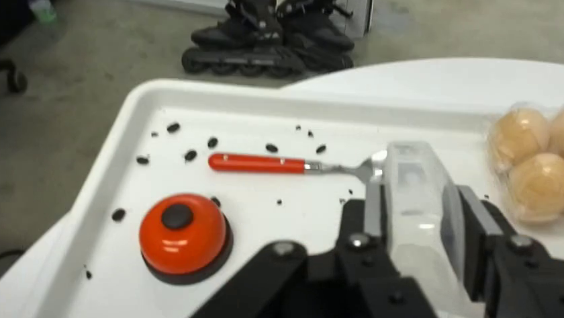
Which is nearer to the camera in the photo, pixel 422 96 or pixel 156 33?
pixel 422 96

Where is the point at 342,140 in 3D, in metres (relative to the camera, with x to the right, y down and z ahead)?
(0.057, -0.018, 0.460)

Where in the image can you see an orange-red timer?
[181, 236]

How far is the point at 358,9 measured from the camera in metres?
1.751

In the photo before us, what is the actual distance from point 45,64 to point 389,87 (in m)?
1.511

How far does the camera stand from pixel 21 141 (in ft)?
4.877

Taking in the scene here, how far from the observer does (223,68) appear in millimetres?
1638

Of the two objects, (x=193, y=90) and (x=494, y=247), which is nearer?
(x=494, y=247)

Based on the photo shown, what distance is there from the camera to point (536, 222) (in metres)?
0.387

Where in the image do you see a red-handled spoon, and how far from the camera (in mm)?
[258,164], 435 mm

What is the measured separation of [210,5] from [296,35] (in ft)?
1.376

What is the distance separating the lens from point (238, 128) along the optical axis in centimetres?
47.6

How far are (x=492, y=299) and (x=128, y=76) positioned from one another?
1655 millimetres

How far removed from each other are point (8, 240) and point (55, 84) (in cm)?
57.5

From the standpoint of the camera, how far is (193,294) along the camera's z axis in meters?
0.371

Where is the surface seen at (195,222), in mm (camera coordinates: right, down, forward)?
(-62, 46, 362)

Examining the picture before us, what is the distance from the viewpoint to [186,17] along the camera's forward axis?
6.093 feet

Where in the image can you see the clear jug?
(411, 239)

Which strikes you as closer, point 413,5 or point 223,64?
point 223,64

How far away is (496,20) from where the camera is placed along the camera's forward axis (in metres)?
1.794
